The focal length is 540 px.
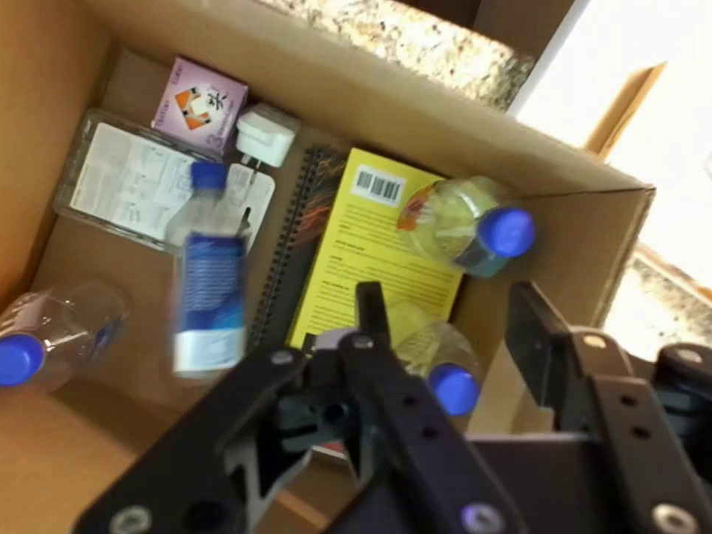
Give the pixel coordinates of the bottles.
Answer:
(209,275)

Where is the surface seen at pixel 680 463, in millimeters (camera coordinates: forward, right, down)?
(81, 48, 29)

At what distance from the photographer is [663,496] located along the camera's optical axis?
0.073 meters

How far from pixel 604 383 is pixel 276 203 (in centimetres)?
44.5

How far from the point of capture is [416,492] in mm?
77

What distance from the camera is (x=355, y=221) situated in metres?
0.502

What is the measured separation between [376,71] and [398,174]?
206 mm

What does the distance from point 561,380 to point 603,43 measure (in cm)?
53.2

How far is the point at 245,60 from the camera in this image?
381 mm

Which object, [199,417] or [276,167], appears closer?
[199,417]

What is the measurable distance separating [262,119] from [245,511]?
16.13 inches

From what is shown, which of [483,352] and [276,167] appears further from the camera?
[276,167]

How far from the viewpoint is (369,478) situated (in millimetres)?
100

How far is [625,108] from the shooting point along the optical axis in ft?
1.872

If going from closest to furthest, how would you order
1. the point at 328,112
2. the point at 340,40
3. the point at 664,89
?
the point at 340,40
the point at 328,112
the point at 664,89

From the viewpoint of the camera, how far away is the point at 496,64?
550 millimetres

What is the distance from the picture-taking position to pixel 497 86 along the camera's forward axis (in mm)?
553

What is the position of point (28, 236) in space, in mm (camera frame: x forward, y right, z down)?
(455, -275, -25)
